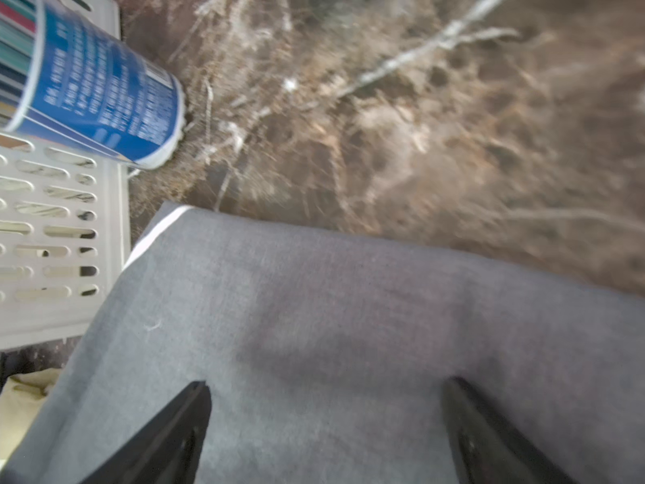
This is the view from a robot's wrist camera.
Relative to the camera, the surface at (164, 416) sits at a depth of 3.0 in.
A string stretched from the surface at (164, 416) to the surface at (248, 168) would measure 4.6 in.
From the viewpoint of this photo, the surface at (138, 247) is 6.7 in away.
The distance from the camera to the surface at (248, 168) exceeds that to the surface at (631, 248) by 2.9 in.
